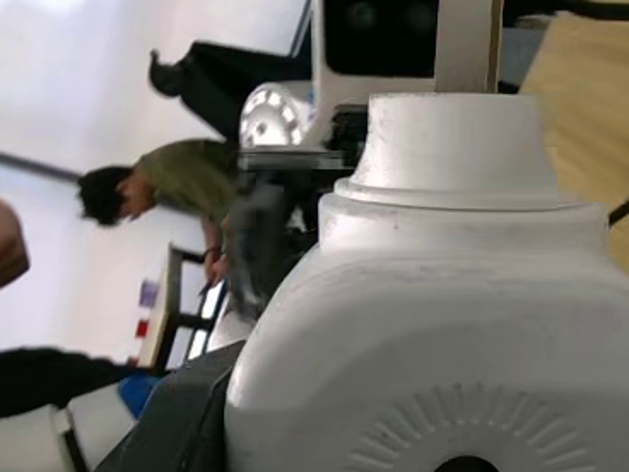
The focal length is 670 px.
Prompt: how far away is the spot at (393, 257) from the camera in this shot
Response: 7.3 cm.

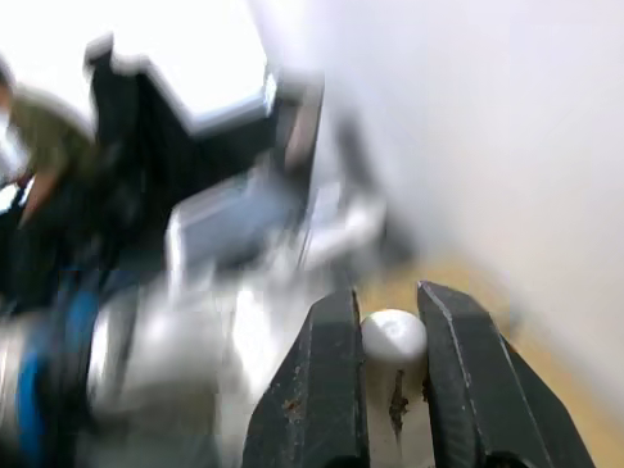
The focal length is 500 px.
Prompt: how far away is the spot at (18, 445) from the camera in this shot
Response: 23.9 cm.

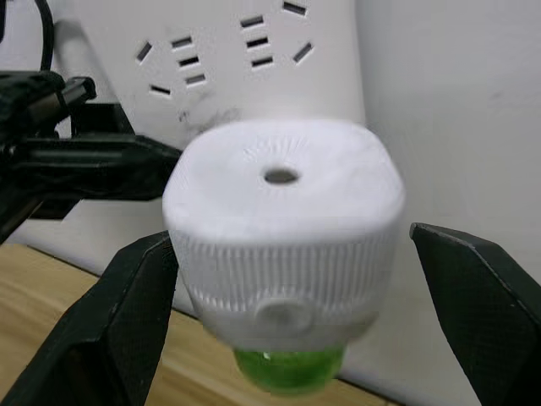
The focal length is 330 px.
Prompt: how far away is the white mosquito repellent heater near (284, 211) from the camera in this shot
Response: 7.0 cm.

